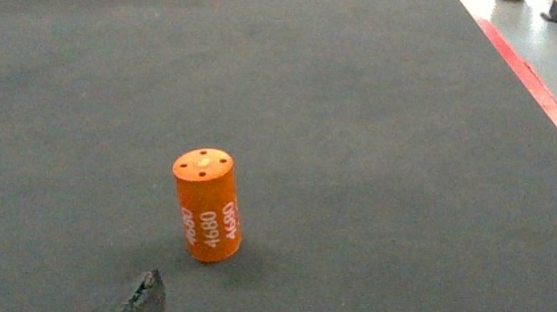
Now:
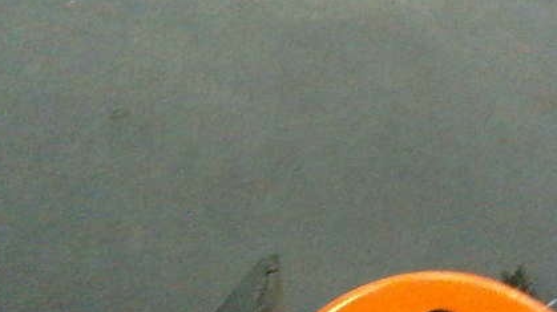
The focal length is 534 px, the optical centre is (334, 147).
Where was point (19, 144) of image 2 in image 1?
[109, 282]
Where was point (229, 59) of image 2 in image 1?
[265, 217]
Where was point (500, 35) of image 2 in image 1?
[487, 186]
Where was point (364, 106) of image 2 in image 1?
[369, 245]
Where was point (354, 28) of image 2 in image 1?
[364, 190]
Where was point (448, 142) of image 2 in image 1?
[437, 268]
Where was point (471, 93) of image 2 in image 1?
[459, 231]
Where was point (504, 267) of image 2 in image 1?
out of view
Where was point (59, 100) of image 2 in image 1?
[139, 251]
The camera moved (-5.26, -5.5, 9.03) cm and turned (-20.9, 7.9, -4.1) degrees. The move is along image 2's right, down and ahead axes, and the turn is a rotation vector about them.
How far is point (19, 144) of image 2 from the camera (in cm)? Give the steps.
Match in image 1: (109, 282)
Lens distortion: small
Without the rotation = (109, 282) rotated by (20.9, -7.9, 4.1) degrees = (19, 66)
Shift in y = 66 − 144 = -78 px
Pixels from centre = 66 − 147 = -81 px
Depth = (focal length × move down − pixels from centre × move ahead) / shift = (534 × (-5.5) − (-81) × 9.03) / (-78) = (-2937 − (-731.43)) / (-78) = -2205.57 / (-78) = 28.3 cm
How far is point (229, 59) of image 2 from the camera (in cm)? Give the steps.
Match in image 1: (265, 217)
Lens distortion: small
Without the rotation = (265, 217) rotated by (20.9, -7.9, 4.1) degrees = (187, 10)
Shift in y = 10 − 59 = -49 px
Pixels from centre = 10 − 147 = -137 px
Depth = (focal length × move down − pixels from centre × move ahead) / shift = (534 × (-5.5) − (-137) × 9.03) / (-49) = (-2937 − (-1237.11)) / (-49) = -1699.89 / (-49) = 34.7 cm
